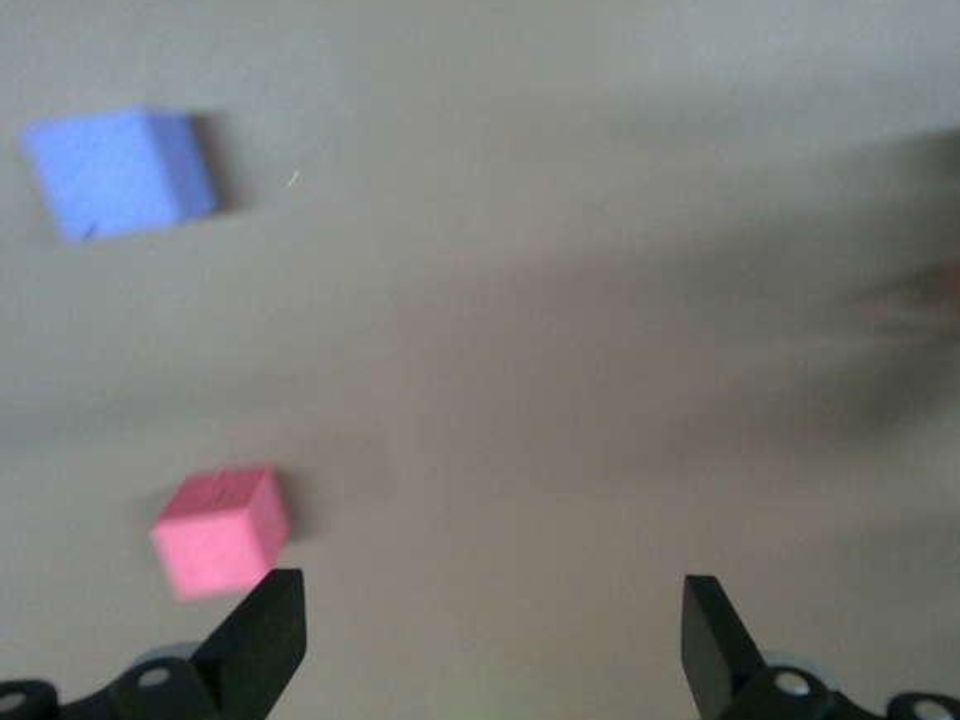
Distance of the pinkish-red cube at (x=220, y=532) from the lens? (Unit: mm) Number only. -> 418
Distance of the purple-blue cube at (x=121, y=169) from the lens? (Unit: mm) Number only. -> 334
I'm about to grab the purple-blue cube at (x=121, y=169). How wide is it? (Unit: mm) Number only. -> 61
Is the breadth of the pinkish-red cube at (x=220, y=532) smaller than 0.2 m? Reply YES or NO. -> YES.
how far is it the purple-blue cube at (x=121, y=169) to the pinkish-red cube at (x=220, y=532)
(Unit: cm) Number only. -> 22.8
